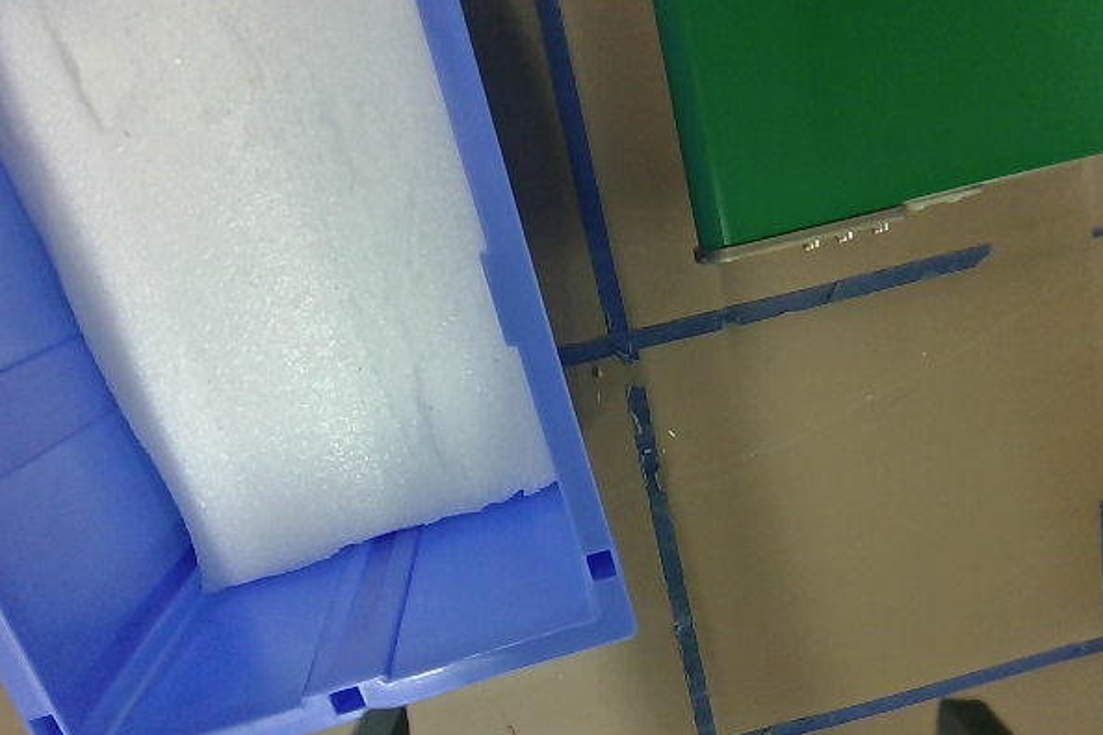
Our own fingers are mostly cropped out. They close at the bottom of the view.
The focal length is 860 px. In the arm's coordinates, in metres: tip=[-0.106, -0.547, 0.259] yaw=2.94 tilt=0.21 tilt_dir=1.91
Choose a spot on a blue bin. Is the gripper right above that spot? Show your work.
Blue bin: pixel (142, 676)
Going straight down, the gripper lands at: (596, 487)
Error right in the picture: about -0.169 m
Error up in the picture: about -0.085 m
Picture right, in the arm's axes = (cos(yaw), sin(yaw)) = (cos(2.94), sin(2.94)) = (-0.980, 0.200)
Picture up, in the arm's axes = (-sin(yaw), cos(yaw)) = (-0.200, -0.980)
Move = error right * picture right + error up * picture up = -0.169 * (-0.980, 0.200) + (-0.085) * (-0.200, -0.980) = (0.183, 0.049) m
Goal = tip + move = (-0.106, -0.547) + (0.183, 0.049) = (0.077, -0.498) m
Distance to move = sqrt(0.183^2 + 0.049^2) = 0.189 m
Lined up (within 0.02 m)? 0.189 >= 0.02, so no
